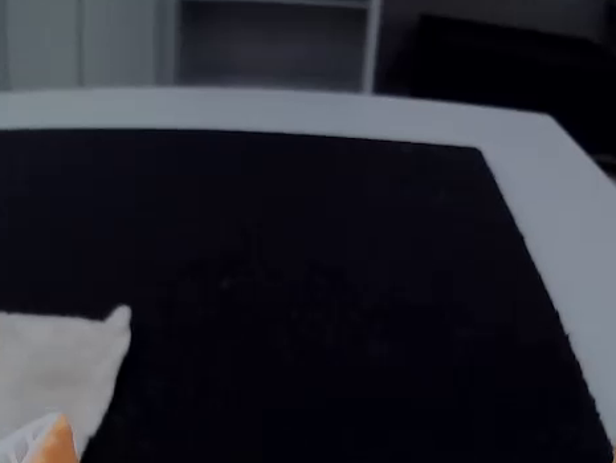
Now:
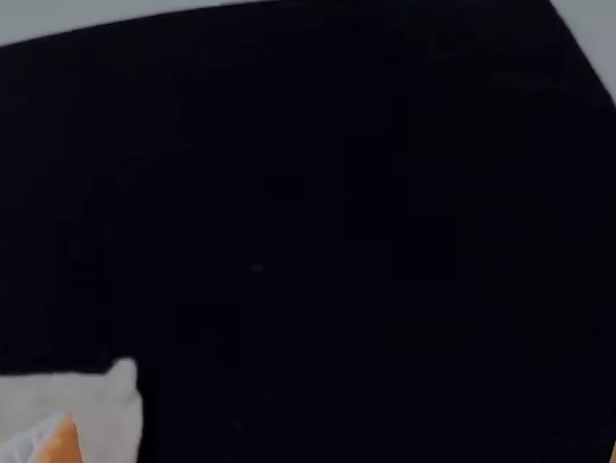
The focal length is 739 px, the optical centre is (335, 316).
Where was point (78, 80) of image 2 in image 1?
[98, 164]
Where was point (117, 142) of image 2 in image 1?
[127, 204]
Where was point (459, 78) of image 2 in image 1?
[393, 197]
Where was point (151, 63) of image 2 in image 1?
[158, 161]
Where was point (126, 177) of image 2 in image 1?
[133, 224]
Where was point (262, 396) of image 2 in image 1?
[218, 345]
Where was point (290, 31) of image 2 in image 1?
[268, 156]
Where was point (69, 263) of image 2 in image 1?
[84, 264]
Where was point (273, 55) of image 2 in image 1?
[253, 169]
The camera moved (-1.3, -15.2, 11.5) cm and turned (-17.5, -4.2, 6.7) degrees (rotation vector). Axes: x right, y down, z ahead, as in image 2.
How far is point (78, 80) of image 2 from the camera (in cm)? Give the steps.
In image 1: (98, 164)
Lens distortion: too large to triangulate
Depth by eye ≈ 56.8 cm
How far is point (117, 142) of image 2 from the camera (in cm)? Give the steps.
In image 1: (127, 204)
Lens distortion: too large to triangulate
Depth by eye ≈ 49.1 cm
